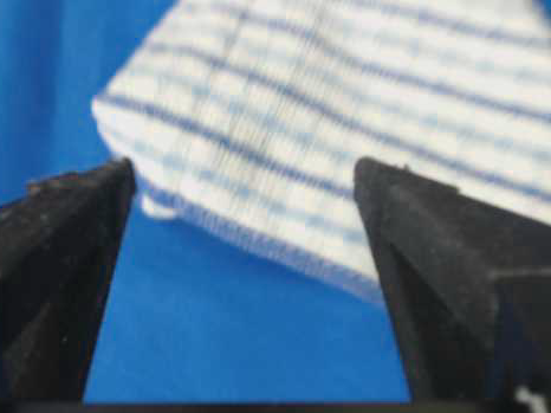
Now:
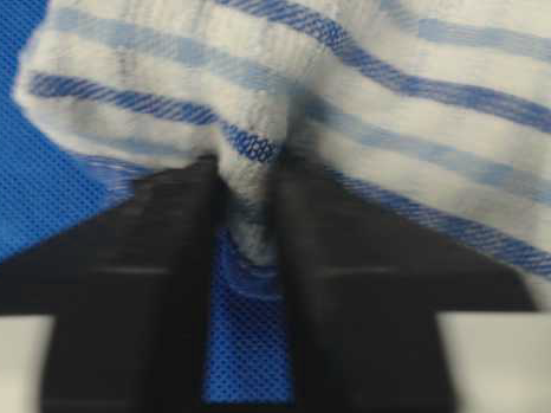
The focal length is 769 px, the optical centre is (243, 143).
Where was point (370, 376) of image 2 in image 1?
on the gripper
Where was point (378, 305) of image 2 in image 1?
on the gripper
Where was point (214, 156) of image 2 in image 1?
moved
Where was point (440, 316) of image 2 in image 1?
on the gripper
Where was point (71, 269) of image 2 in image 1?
on the gripper
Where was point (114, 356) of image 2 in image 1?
on the gripper
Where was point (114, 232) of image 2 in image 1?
on the gripper
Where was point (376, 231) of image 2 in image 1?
on the gripper
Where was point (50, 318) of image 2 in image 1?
on the gripper
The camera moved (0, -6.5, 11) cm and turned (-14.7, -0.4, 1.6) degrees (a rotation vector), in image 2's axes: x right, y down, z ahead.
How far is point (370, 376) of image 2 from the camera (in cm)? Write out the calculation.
Match in image 1: it moves with the camera, so can't triangulate
Estimated depth ≈ 7.7 cm
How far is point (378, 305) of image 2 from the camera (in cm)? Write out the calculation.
Match in image 1: it moves with the camera, so can't triangulate
Estimated depth ≈ 8.1 cm
